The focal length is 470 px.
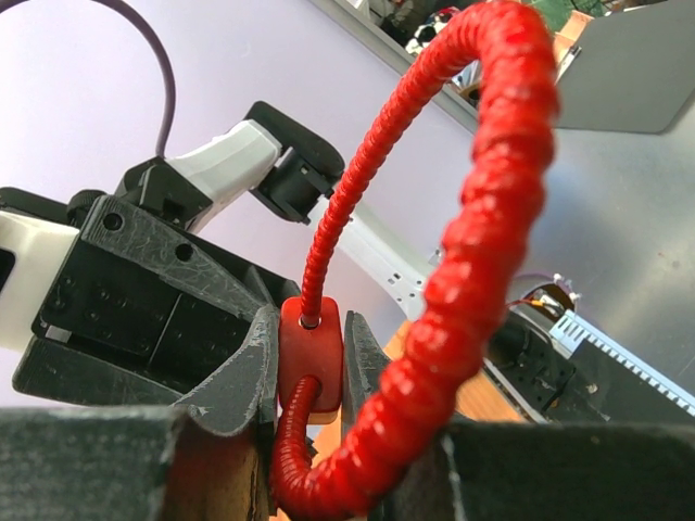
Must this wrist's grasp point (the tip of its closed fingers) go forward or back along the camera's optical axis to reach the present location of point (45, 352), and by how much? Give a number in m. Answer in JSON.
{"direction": "forward", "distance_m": 0.027}

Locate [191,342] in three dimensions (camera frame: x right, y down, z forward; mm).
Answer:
(-72, 38, 213)

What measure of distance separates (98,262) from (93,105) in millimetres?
618

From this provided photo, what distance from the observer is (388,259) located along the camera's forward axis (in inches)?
21.78

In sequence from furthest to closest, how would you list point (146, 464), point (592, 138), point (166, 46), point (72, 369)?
point (592, 138) > point (166, 46) > point (72, 369) > point (146, 464)

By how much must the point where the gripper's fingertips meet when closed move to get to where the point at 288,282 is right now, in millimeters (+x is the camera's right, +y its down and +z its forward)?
(-21, -7, 90)

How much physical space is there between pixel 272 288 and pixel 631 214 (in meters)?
0.549

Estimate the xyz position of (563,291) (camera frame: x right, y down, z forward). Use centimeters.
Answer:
(27.9, 4.0, 62.4)

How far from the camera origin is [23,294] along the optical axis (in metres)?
0.189

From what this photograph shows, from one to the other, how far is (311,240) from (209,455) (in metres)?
0.826

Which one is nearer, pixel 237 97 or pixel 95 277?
pixel 95 277

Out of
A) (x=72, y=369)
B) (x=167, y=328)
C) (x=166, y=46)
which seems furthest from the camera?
(x=166, y=46)

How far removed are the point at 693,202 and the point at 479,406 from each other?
0.351m

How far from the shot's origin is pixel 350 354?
0.106m

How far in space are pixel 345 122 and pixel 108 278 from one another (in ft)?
2.108

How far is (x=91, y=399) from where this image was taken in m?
0.178

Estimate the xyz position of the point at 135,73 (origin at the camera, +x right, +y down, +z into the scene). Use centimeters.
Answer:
(-32.0, -28.2, 68.8)

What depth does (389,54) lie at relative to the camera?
746 mm

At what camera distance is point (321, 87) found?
754mm

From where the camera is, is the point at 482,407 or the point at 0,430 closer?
the point at 0,430

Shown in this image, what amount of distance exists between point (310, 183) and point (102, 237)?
364 millimetres

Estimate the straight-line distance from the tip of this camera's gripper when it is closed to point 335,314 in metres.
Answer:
0.021

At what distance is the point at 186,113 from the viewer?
72.5 centimetres

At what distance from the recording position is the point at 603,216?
63.7 centimetres

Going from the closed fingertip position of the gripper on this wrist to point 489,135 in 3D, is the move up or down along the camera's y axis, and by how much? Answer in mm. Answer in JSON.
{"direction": "up", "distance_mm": 32}

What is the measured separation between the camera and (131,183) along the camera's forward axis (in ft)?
1.063

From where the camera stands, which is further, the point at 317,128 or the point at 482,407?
the point at 317,128
